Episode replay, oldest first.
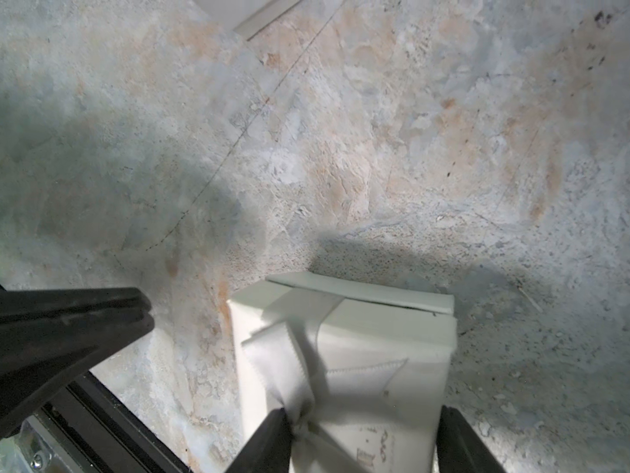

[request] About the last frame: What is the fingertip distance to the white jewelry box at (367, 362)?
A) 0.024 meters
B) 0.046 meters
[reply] A
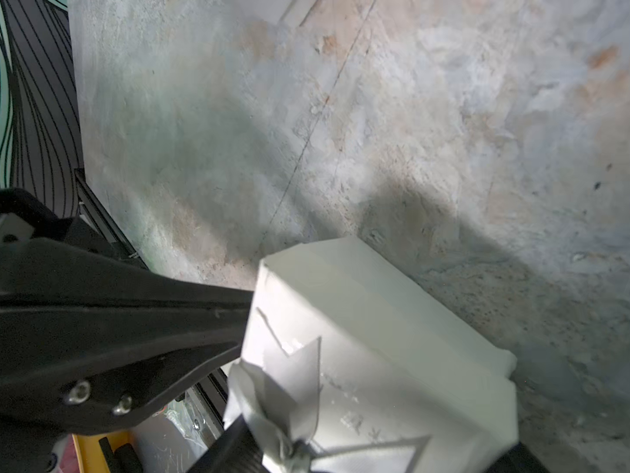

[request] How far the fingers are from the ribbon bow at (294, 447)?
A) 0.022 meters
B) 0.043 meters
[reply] A
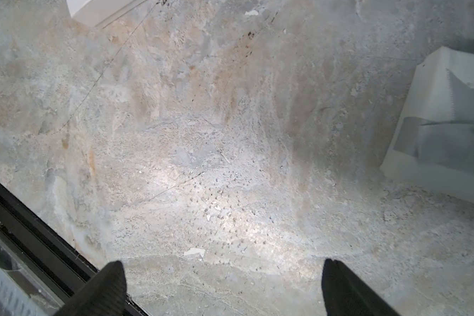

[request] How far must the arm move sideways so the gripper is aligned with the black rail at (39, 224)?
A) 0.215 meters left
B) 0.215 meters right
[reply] A
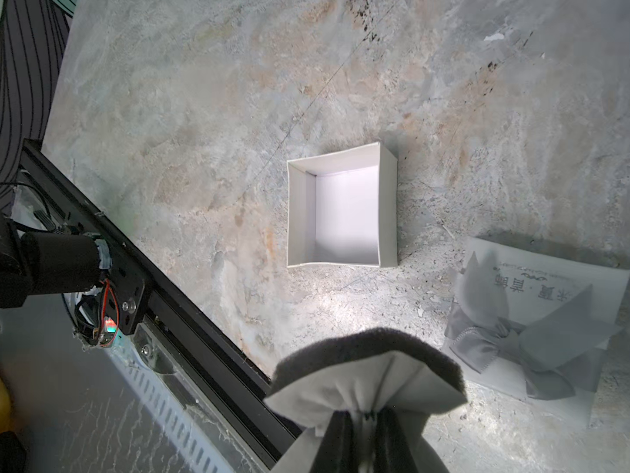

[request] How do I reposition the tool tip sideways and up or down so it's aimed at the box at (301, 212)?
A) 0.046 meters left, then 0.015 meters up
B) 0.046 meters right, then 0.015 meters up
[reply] A
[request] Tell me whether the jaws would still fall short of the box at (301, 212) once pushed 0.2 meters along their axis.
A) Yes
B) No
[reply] B
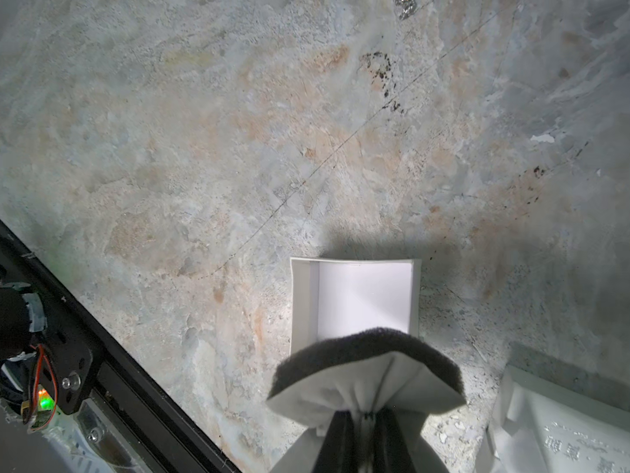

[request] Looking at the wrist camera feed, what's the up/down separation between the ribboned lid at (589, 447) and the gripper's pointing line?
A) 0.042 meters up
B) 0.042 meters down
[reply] B
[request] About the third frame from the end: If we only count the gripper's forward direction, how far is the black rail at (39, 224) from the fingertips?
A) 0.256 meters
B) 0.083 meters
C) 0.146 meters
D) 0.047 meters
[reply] C
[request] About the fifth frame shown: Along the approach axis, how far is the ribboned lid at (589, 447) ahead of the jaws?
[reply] 0.021 meters.
